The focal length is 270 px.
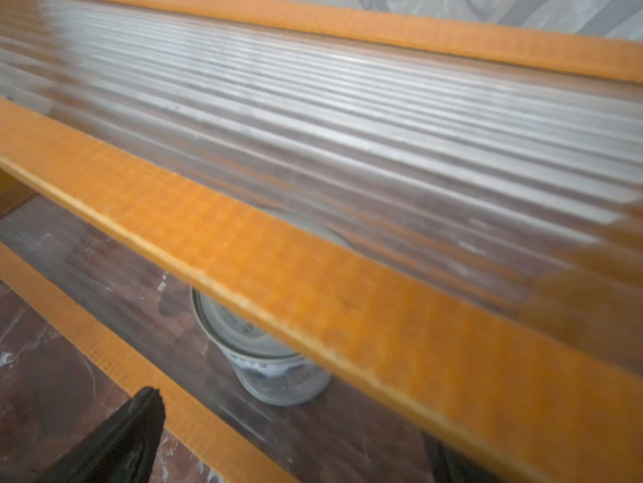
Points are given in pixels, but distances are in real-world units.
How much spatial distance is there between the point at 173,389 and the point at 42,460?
0.308ft

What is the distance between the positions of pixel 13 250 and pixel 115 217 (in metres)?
0.268

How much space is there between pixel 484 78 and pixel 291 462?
7.95 inches

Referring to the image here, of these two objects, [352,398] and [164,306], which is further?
[164,306]

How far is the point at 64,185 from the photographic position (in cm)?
6.5

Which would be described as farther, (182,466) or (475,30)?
(182,466)

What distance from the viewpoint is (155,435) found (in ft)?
0.267

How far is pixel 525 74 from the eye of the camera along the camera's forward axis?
0.112 m

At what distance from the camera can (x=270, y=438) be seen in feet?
0.538

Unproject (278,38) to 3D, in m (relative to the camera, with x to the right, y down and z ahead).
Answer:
(-0.021, -0.092, 0.131)

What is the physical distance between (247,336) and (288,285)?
0.064 m

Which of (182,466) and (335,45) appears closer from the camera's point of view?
(335,45)

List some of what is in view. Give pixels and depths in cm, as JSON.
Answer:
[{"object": "labelled tin can", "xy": [271, 363], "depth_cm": 10.2}]

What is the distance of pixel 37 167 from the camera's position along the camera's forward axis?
0.224ft

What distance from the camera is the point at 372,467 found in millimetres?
161

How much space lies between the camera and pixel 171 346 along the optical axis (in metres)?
0.191

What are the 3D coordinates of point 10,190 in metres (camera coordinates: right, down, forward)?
(-0.334, -0.051, 0.252)

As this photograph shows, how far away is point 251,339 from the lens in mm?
105
